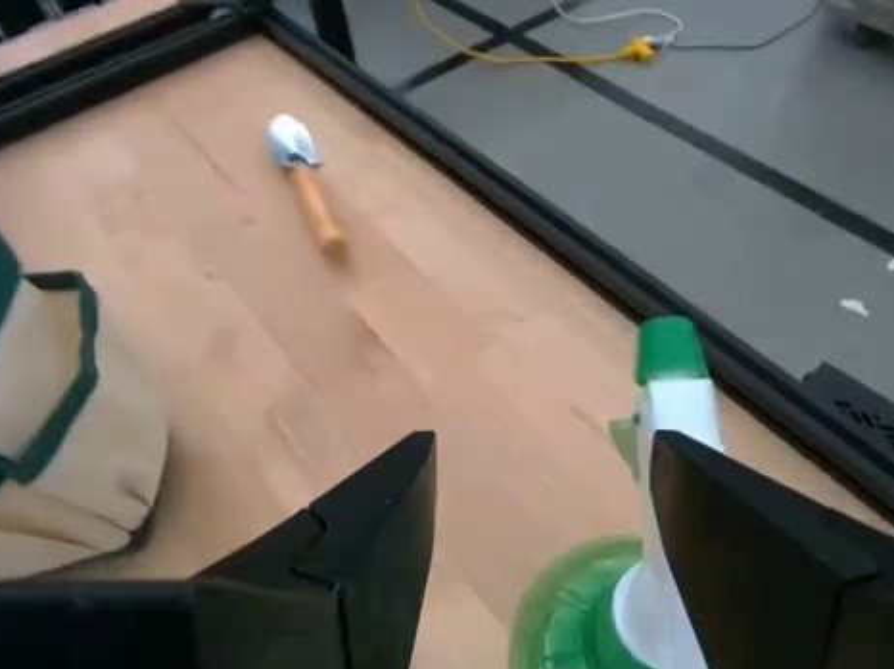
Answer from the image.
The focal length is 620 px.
**Question:** You're trying to reach the wooden-handled trowel. Move left or right?
1) left 2) right
**Answer:** 1

**Question:** You're trying to reach the wooden handle. Move left or right?
1) right 2) left
**Answer:** 2

**Question:** How far must the end effector move forward until its tips are level with the wooden-handled trowel?
1) 178.3 cm 2) 17.0 cm 3) 37.2 cm 4) 81.4 cm
**Answer:** 3

**Question:** Robot, how far forward along the gripper's pointing direction is the wooden handle from your fingertips?
1) 28.3 cm 2) 15.8 cm 3) 50.7 cm
**Answer:** 1

